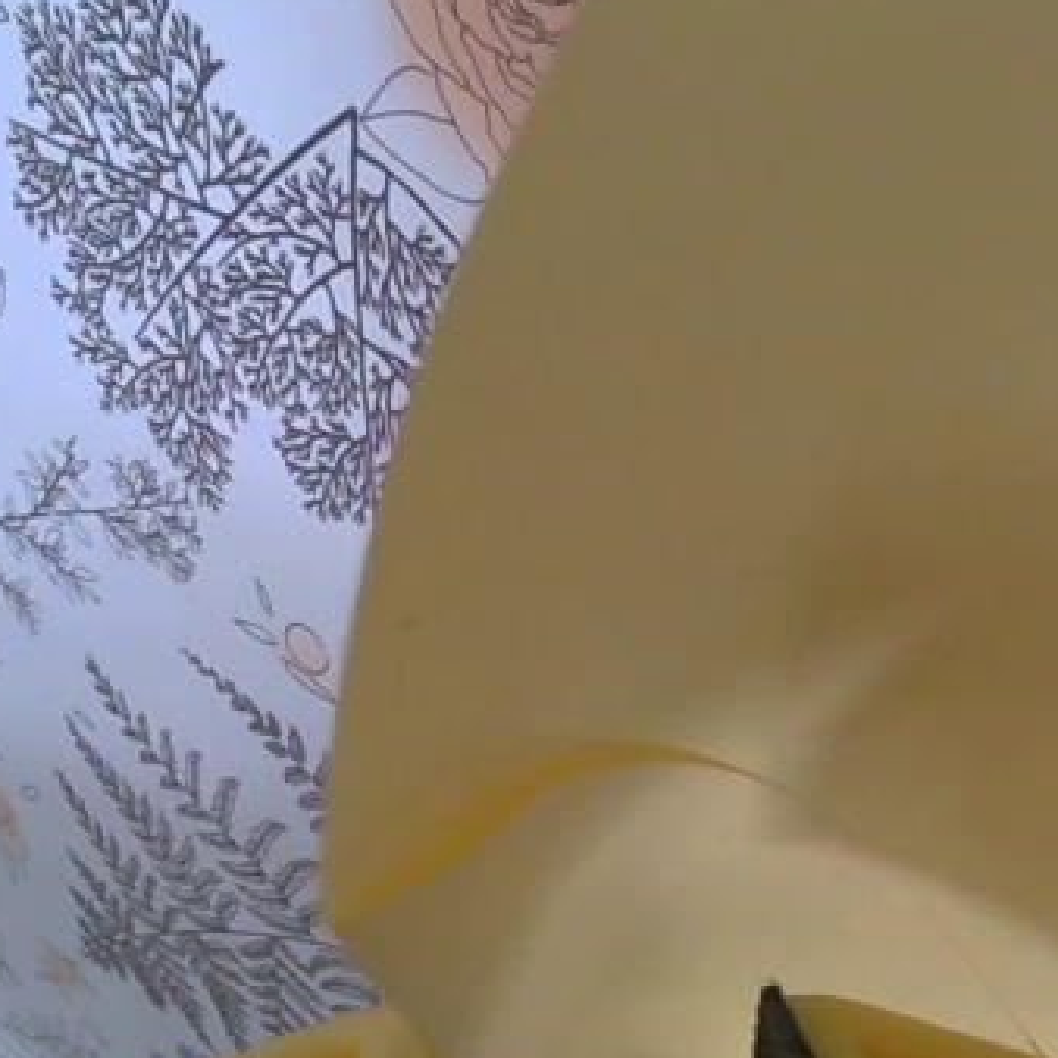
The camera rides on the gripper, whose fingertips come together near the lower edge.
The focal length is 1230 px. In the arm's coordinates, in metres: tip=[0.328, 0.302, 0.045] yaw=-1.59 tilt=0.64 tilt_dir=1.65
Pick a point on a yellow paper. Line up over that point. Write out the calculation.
Yellow paper: at (993, 458)
Going straight down, the gripper lands at: (791, 845)
Gap right in the picture ≈ 0.012 m
Gap up in the picture ≈ 0.041 m
Picture right, in the arm's axes = (cos(yaw), sin(yaw)) = (cos(-1.59), sin(-1.59)) = (-0.019, -1.000)
Picture up, in the arm's axes = (-sin(yaw), cos(yaw)) = (1.000, -0.019)
Move = gap right × picture right + gap up × picture up = 0.012 × (-0.019, -1.000) + 0.041 × (1.000, -0.019) = (0.041, -0.013) m
Goal = tip + move = (0.328, 0.302) + (0.041, -0.013) = (0.369, 0.289) m
Distance to move = √(0.041² + (-0.013)²) = 0.043 m
Lined up before the move (within 0.02 m)? 0.043 ≥ 0.02, so no
